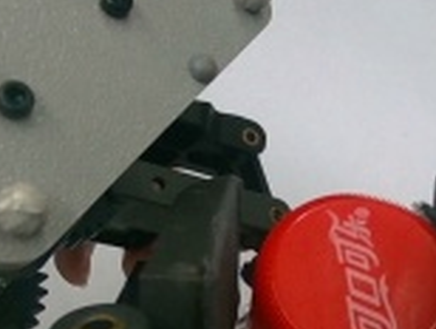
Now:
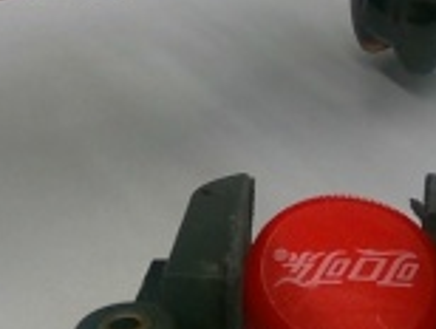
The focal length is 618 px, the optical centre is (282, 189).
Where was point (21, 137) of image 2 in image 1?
hidden
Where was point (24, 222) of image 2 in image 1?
out of view
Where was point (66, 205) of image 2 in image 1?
out of view
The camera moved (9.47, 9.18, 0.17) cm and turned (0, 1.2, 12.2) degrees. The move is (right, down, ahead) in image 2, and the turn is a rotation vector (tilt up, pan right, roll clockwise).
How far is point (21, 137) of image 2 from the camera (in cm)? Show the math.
Same point in image 1: hidden, so can't triangulate
Estimated depth ≈ 29.3 cm
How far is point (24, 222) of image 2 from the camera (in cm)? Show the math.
Same point in image 1: out of view, so can't triangulate
Estimated depth ≈ 26.4 cm
